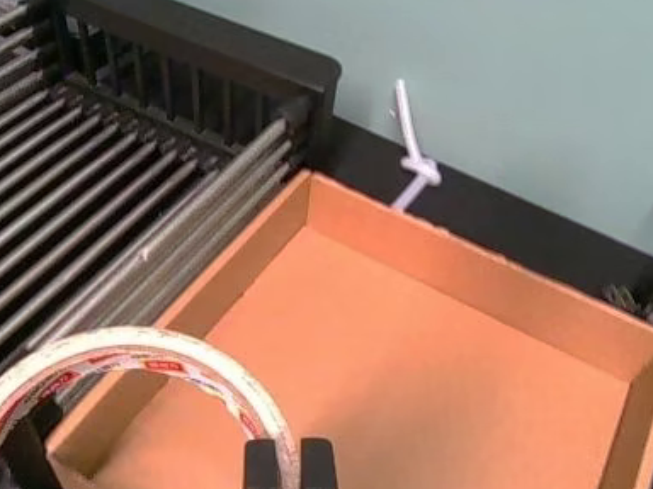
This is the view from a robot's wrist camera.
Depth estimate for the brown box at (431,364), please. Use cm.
approximately 33.7 cm
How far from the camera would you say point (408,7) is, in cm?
approximately 40.7 cm
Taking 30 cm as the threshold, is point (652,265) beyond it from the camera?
yes
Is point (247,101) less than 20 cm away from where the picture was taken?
no
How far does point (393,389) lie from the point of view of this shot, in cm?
approximately 32.5 cm
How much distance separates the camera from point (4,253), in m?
approximately 0.353 m
